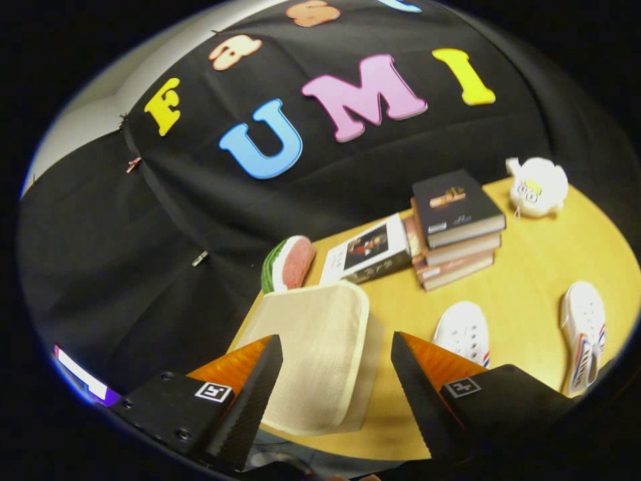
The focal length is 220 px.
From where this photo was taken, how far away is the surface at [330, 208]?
Maybe 35.7 inches.
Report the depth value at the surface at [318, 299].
The depth is 12.6 inches.
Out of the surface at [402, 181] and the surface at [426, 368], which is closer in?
Closer: the surface at [426, 368]
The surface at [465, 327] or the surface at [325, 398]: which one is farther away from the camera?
The surface at [465, 327].
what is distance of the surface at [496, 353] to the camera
Estimated at 8.4 inches.
